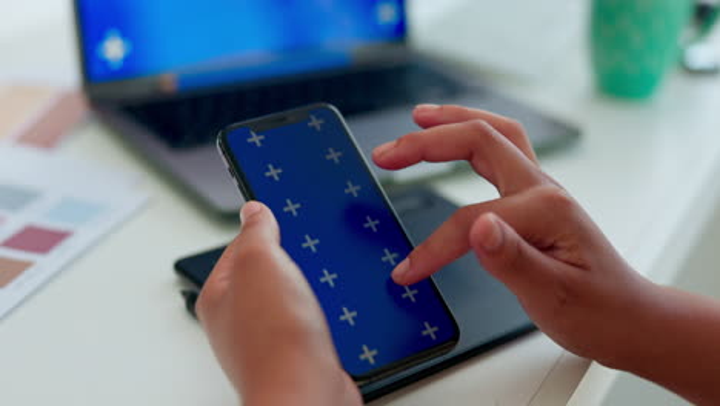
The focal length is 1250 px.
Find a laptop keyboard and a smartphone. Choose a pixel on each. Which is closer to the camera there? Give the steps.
Laptop keyboard: pixel (286, 96), depth ≈ 89.3 cm
Smartphone: pixel (339, 237), depth ≈ 60.7 cm
Compare the depths: 60.7 < 89.3
Closer: smartphone
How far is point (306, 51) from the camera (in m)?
0.925
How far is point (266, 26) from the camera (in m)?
0.903
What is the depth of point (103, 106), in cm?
86.1
